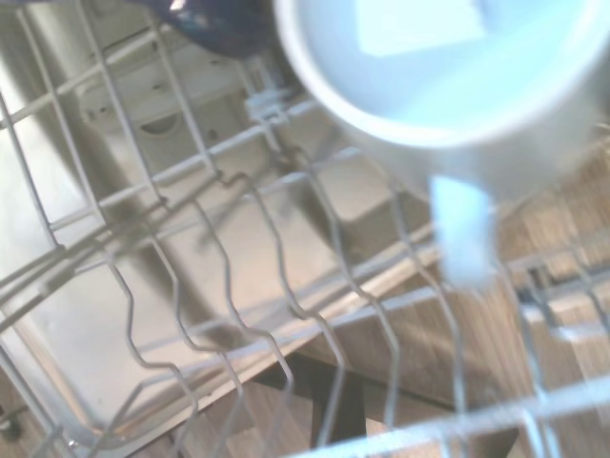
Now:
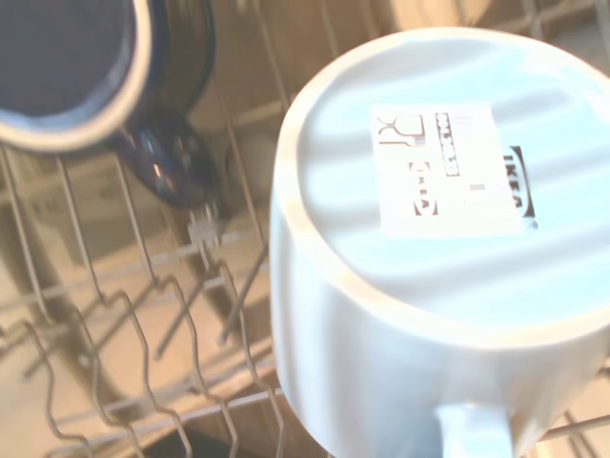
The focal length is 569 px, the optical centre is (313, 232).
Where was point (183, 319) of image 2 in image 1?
[263, 226]
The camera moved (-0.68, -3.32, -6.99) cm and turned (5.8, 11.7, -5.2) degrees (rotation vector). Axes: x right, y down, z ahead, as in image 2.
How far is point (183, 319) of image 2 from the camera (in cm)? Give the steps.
Same point in image 1: (263, 226)
Lens distortion: small
Without the rotation = (263, 226) rotated by (-5.8, -11.7, 5.2) degrees = (140, 275)
Parallax in y = 275 - 319 = -44 px
Pixels from centre = 275 - 232 = 43 px
Depth = (focal length * move down - pixels from centre * move ahead) / parallax = (569 * (-3.32) - 43 * (-6.99)) / (-44) = (-1889.08 - (-300.57)) / (-44) = -1588.51 / (-44) = 36.1 cm
